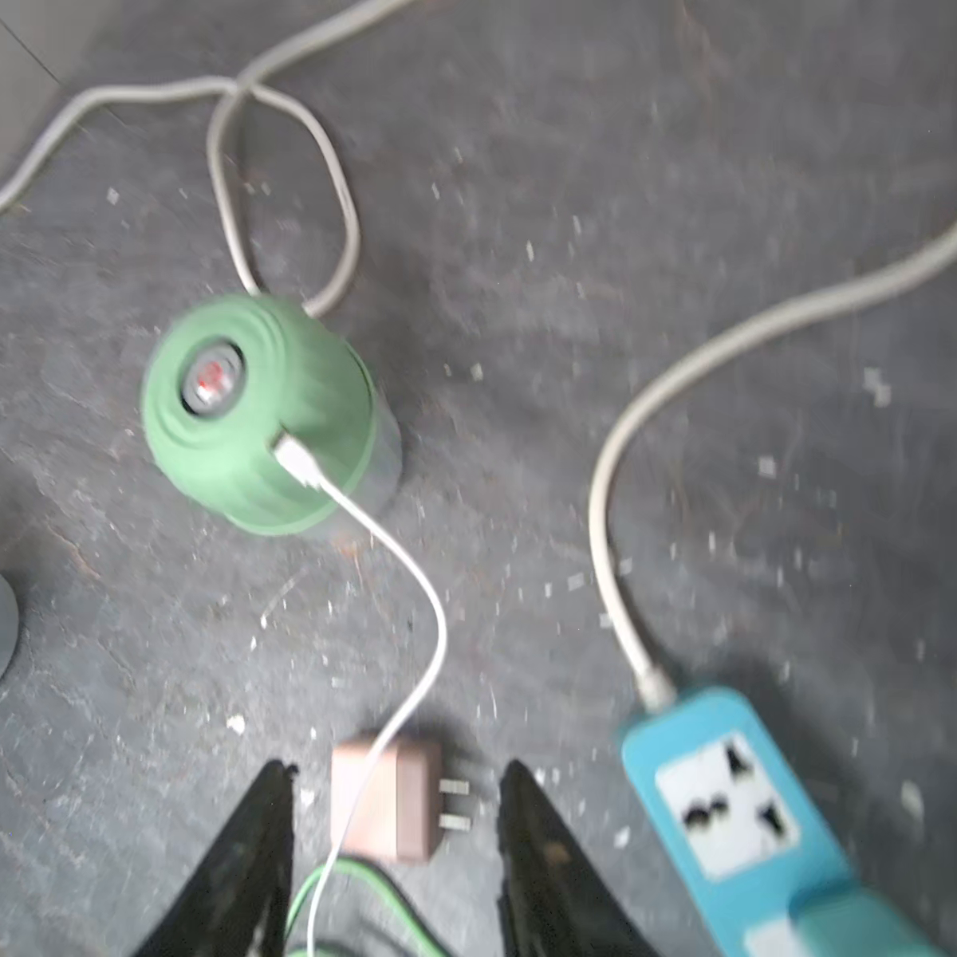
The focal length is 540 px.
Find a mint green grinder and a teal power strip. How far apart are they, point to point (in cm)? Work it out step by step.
Mint green grinder: at (250, 373), depth: about 19.4 cm
Teal power strip: at (750, 842), depth: about 18.3 cm
Difference across the image: about 23.1 cm
Depth difference = 19.4 - 18.3 = 1.1 cm
Total distance = sqrt(difference across the image^2 + depth difference^2) = sqrt(23.1^2 + 1.1^2) = 23.1 cm
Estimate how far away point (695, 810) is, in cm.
18.9
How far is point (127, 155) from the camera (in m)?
0.418
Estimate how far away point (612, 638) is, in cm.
23.6
